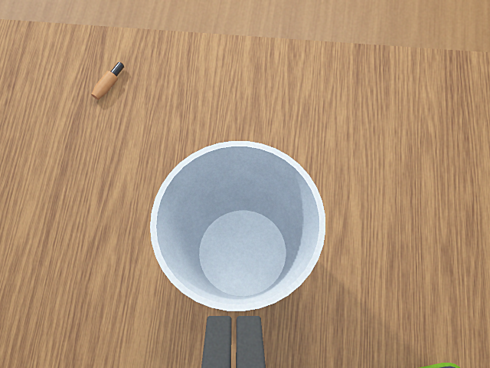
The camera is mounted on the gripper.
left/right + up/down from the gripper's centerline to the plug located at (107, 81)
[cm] 8.9 cm to the left, then 6.3 cm up
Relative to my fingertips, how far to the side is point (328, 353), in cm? 5.5 cm to the right
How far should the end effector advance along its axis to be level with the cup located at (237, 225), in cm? 18.8 cm
